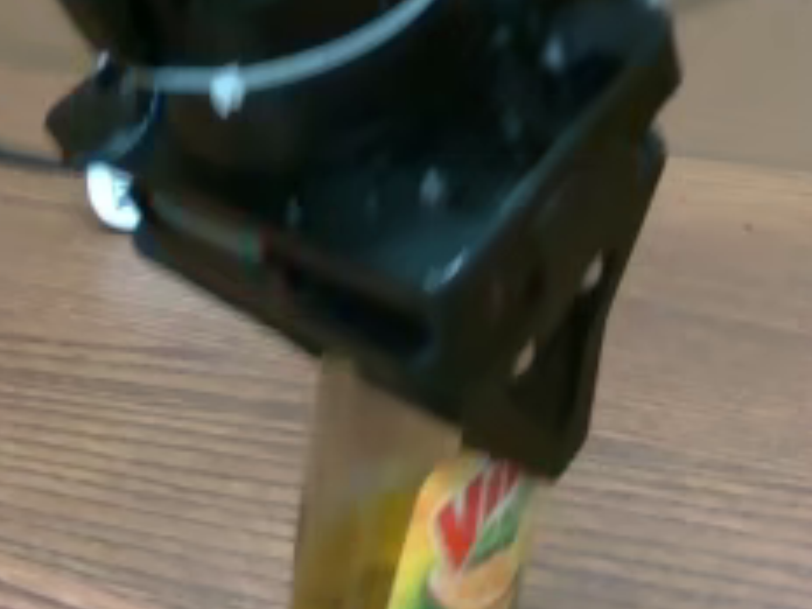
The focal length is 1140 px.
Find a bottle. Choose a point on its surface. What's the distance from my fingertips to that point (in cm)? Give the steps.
Where the fingertips would meet: pixel (337, 577), depth: about 9.5 cm
Bottle: pixel (414, 509), depth: about 22.9 cm
Ahead = object depth - fingertip depth = 22.9 - 9.5 = 13.4 cm
Right of the fingertips: about 1.5 cm
Down from the fingertips: about 3.6 cm
Straight-line distance = sqrt(ahead^2 + right^2 + down^2) = sqrt(13.4^2 + 1.5^2 + 3.6^2) = 14.0 cm
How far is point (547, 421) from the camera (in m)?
0.225
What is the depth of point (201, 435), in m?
0.402
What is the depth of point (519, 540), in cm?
24.5
